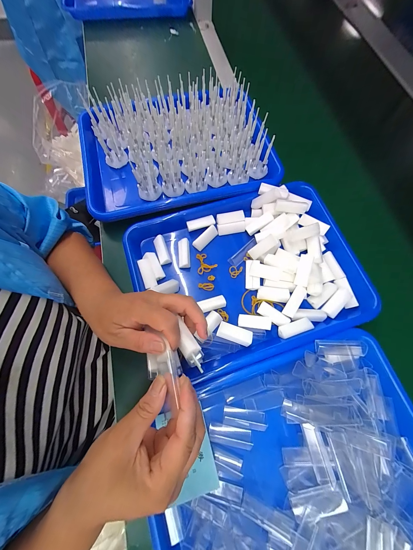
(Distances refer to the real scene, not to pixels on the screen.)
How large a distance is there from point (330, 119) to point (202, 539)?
45.21 inches

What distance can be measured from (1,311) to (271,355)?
0.986 ft

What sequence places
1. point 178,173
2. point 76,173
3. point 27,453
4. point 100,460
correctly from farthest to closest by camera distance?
point 76,173, point 178,173, point 27,453, point 100,460

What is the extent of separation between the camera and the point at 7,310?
195 millimetres

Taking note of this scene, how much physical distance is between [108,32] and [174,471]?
882 mm

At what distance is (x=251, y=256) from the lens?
33.5 cm

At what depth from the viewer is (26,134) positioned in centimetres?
161.0

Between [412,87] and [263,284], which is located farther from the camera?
[412,87]

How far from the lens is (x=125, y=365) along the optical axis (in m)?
0.296

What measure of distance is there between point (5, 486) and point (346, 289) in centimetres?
41.6

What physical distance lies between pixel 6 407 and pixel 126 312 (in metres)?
0.125

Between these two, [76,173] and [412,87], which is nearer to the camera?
[412,87]

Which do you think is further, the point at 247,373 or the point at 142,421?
the point at 247,373

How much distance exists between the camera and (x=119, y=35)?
1.770ft

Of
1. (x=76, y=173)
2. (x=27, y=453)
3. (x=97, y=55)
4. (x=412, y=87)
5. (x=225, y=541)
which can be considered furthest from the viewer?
(x=76, y=173)

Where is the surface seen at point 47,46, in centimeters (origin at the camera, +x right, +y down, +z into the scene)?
(-56.2, -80.8, 74.8)

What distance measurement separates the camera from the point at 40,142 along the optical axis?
831 millimetres

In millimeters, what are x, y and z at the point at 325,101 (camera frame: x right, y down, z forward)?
(407, -597, 726)

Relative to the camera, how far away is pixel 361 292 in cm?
31.1

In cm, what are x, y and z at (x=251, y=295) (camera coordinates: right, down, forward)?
(6.9, 3.2, 32.5)

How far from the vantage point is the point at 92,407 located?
27.9cm

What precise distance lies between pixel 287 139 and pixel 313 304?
970mm

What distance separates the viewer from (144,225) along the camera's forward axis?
0.338 meters
